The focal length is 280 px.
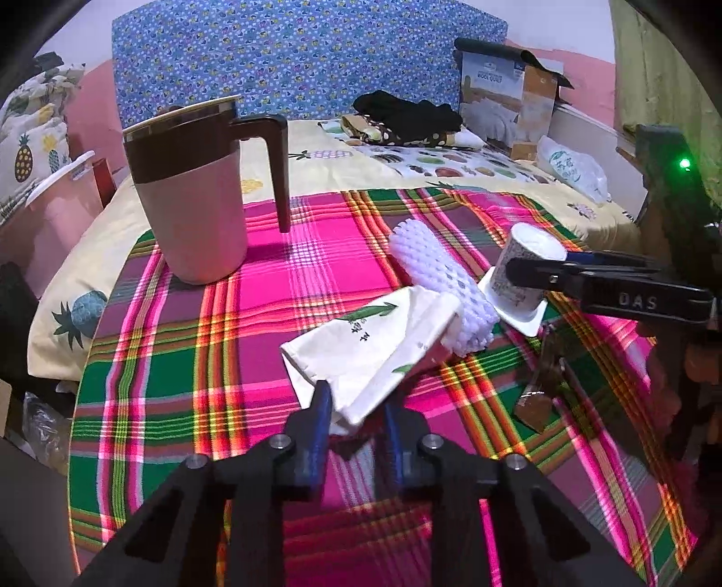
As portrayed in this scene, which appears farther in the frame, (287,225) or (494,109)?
(494,109)

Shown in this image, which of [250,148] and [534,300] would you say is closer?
[534,300]

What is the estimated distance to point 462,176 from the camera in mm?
633

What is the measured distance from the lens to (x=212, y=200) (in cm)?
15.2

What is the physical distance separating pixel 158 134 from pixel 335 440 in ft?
0.64

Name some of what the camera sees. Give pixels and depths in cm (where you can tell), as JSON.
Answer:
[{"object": "plaid cloth", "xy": [190, 361], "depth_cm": 14.7}, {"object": "cream paper bag", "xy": [370, 343], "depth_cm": 13.0}, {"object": "quilt box", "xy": [501, 109], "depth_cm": 84.9}, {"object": "white foam net sleeve", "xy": [433, 280]}, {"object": "brown foil wrapper", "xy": [535, 402], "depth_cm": 13.6}, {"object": "cup", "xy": [513, 296], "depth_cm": 17.8}]

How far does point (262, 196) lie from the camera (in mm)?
468

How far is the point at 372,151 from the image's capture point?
731 mm

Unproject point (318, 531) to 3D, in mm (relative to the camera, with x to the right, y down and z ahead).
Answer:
(-17, 94, 95)

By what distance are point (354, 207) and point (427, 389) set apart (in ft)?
0.68

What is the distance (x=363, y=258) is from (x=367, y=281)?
27 millimetres

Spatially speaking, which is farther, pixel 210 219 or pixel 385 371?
pixel 210 219

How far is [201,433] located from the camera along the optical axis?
4.68 inches

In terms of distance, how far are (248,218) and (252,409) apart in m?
0.20

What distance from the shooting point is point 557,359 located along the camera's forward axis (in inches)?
5.97

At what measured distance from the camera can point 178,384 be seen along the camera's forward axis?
13.6 cm

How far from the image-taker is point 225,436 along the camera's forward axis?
0.12 m

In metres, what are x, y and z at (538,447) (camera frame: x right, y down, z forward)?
(0.103, 0.075, 0.122)
